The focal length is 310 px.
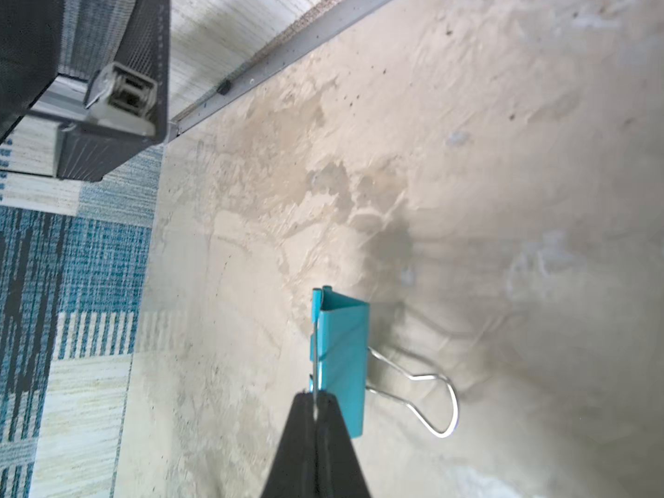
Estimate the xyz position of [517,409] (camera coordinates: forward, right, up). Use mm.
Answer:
(103, 57, -46)

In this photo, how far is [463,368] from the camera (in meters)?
0.116

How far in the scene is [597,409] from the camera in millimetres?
89

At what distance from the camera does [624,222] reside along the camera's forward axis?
89 millimetres

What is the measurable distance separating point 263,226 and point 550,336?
0.592 feet

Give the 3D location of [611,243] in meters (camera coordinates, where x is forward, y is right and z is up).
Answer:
(0.090, 0.076, 0.002)

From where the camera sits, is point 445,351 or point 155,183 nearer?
point 445,351

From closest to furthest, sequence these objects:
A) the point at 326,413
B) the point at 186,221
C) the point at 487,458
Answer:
the point at 326,413 → the point at 487,458 → the point at 186,221

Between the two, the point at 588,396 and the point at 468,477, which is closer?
the point at 588,396

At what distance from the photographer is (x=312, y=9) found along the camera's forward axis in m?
0.219

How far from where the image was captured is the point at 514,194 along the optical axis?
0.109m

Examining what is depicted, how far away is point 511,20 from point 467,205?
6.4 cm

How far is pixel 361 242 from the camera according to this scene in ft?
0.513

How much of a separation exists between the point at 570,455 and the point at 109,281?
1.988 ft

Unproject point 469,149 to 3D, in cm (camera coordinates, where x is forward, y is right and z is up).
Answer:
(12.2, 5.2, 3.6)

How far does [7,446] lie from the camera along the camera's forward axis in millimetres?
447

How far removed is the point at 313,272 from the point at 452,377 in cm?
8.9

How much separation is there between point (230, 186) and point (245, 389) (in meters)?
0.164

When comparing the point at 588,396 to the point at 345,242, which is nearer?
the point at 588,396

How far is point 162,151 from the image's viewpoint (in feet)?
1.639

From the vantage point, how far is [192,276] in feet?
1.089

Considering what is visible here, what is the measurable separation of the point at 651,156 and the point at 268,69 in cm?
25.1

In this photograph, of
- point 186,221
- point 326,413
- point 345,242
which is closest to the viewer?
point 326,413
